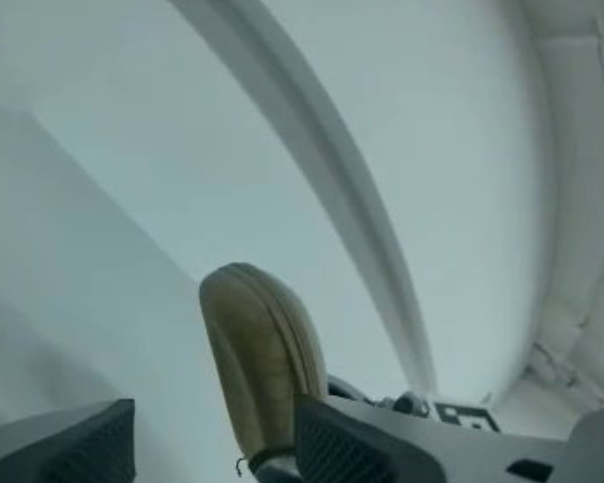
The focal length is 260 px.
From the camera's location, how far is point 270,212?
1026 mm

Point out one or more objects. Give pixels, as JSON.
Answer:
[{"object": "case", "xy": [263, 343]}]

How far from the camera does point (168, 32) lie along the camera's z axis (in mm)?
670

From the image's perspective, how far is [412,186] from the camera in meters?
1.120

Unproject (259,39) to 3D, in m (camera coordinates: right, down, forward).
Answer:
(-0.099, -0.695, 0.800)

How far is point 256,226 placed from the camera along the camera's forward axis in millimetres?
1019

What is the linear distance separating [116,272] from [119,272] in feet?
0.043

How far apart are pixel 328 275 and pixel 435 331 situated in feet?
2.956

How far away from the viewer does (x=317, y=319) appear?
1334mm

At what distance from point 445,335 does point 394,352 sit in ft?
1.171

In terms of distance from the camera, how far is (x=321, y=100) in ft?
2.890

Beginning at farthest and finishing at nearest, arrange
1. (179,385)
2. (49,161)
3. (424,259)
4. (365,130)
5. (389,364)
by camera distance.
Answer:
(389,364) → (424,259) → (365,130) → (49,161) → (179,385)

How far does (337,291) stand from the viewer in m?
1.321

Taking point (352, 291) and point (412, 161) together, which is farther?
point (352, 291)

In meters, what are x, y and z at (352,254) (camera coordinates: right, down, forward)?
(0.237, 0.060, 1.281)

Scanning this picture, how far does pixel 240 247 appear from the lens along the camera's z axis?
3.340 feet

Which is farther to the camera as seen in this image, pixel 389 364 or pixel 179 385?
pixel 389 364

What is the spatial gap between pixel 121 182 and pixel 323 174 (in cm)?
75.5
